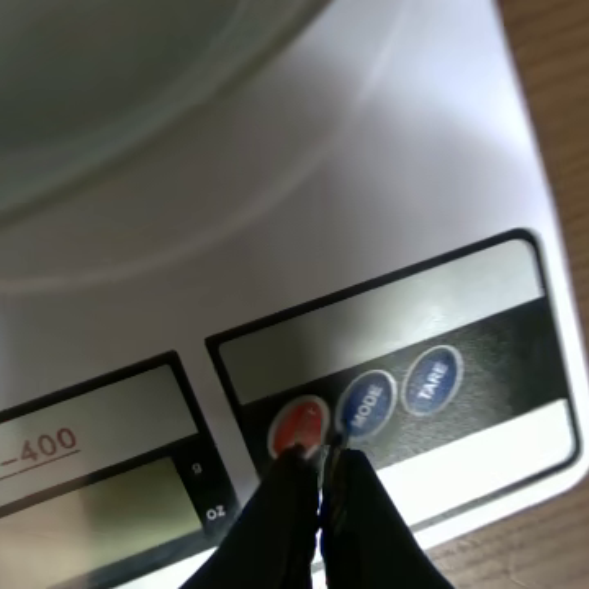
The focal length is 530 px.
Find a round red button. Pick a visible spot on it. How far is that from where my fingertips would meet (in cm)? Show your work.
Where the fingertips would meet: pixel (319, 483), depth ≈ 9.5 cm
Round red button: pixel (295, 427), depth ≈ 10.6 cm
Forward = object depth - fingertip depth = 10.6 - 9.5 = 1.1 cm
Right of the fingertips ≈ -0.5 cm
Down from the fingertips ≈ -0.7 cm
Straight-line distance = sqrt(forward^2 + right^2 + down^2) = sqrt(1.1^2 + (-0.5)^2 + (-0.7)^2) = 1.4 cm
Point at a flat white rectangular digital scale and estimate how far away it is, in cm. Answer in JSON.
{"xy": [12, 342], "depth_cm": 9.4}
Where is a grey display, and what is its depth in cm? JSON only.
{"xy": [43, 524], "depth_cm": 10.1}
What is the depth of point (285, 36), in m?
0.10
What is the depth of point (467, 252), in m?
0.10
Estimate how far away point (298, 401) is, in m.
0.10
